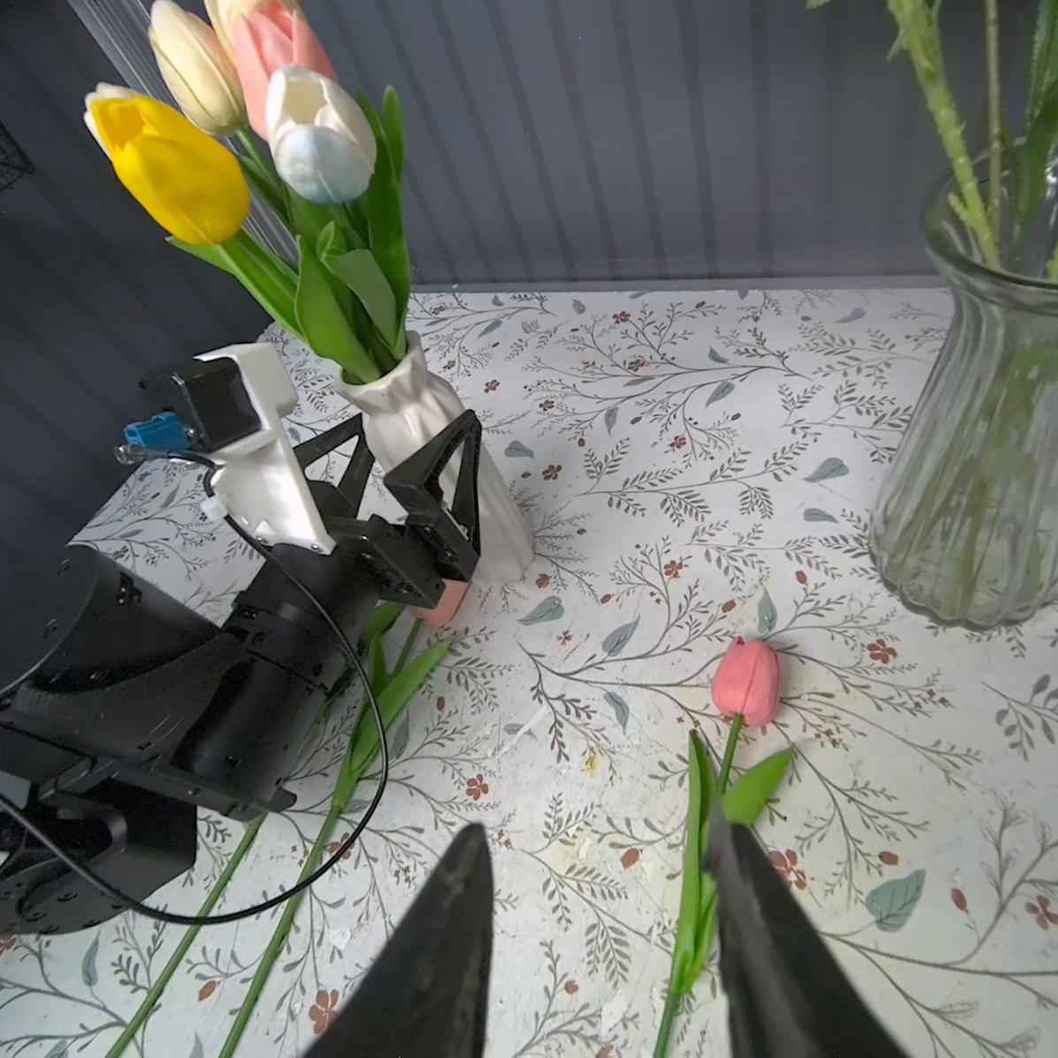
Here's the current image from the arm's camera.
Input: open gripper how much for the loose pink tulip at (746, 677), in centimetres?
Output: roughly 3.6 cm
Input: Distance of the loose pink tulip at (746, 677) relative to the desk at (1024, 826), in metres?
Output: roughly 0.142 m
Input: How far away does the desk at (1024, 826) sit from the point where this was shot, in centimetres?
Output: roughly 28.2 cm
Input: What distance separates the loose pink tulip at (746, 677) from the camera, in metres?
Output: roughly 0.322 m
